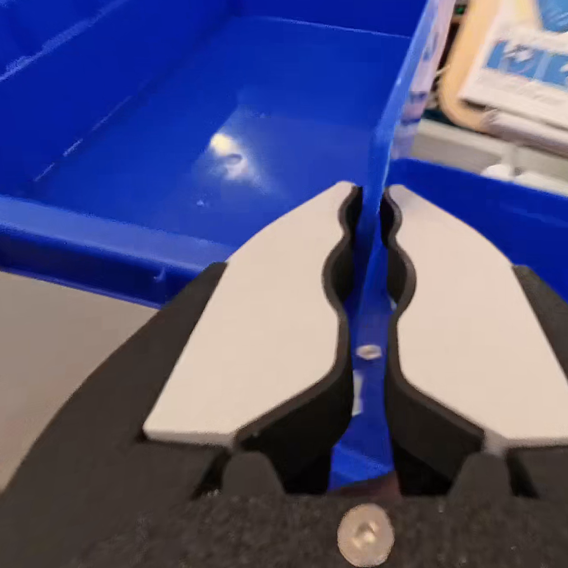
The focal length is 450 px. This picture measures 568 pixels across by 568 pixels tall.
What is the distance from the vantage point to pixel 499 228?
41.1 centimetres

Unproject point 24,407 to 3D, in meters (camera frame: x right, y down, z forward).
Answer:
(-0.166, 0.077, 0.356)

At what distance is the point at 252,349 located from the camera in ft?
0.264

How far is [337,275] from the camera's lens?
0.098m

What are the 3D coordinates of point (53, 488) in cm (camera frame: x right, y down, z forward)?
(-2.7, 2.5, 6.7)

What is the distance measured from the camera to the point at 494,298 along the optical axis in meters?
0.081

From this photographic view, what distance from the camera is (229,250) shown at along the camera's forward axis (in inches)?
5.57

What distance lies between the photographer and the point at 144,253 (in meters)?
0.145

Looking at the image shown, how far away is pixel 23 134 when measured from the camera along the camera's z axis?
248mm

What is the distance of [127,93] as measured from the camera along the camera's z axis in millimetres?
293

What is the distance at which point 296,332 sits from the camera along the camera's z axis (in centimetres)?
8.1

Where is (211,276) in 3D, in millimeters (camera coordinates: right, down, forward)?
(-13, -2, 96)
